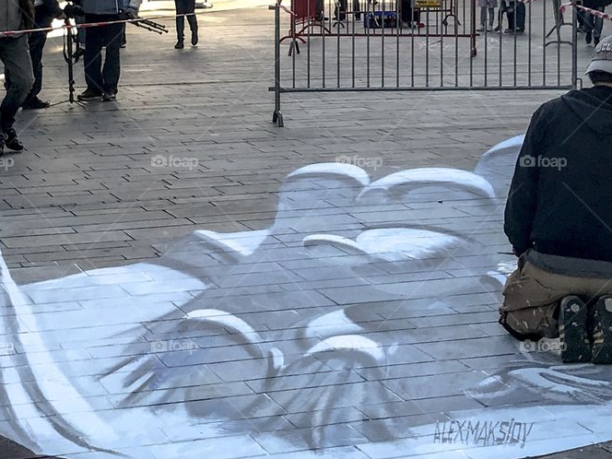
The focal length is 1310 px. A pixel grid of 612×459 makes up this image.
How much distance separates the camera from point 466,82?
1434cm

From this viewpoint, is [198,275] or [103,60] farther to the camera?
[103,60]

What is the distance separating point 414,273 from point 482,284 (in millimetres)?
387

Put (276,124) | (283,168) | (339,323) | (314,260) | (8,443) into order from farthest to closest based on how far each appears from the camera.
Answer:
(276,124) > (283,168) > (314,260) > (339,323) > (8,443)

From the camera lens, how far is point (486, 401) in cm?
477

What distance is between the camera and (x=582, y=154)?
17.1 ft

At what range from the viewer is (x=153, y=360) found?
527 centimetres

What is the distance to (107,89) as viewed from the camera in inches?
520

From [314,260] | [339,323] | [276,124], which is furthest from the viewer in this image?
[276,124]

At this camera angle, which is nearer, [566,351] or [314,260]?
[566,351]

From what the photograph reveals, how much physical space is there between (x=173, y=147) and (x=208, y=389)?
5741mm

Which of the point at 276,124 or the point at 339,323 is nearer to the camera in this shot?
the point at 339,323

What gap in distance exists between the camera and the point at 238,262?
6.88 metres

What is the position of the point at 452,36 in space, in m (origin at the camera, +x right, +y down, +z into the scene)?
(1.95, -2.58, 17.40)

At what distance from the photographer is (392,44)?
52.8 feet

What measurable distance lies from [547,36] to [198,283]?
11.9 metres

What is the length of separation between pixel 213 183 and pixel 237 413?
443 cm

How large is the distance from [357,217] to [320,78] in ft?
22.1

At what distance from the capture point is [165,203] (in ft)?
27.5

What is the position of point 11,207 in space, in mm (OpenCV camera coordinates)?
(-1845, -136, 8239)

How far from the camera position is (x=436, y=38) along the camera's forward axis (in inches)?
755

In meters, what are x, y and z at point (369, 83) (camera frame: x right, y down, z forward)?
(0.64, -1.49, 13.26)

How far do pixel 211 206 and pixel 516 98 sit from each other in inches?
233
